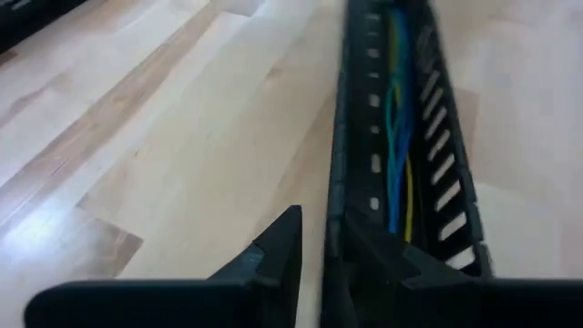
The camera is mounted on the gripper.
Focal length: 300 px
The channel at column 363, row 164 is to the right of the end effector, true?
yes
In the wrist camera, up or down from the end effector centerline, how far is the channel at column 363, row 164 in cm?
In the tool frame, the up-or-down offset from the tool line to the channel at column 363, row 164 is 0.2 cm up.
What is the projected distance from the fingertips to the channel at column 363, row 164 along the approach direction in cm?
For the fingertips to be even with the channel at column 363, row 164, the arm must advance 5.3 cm.
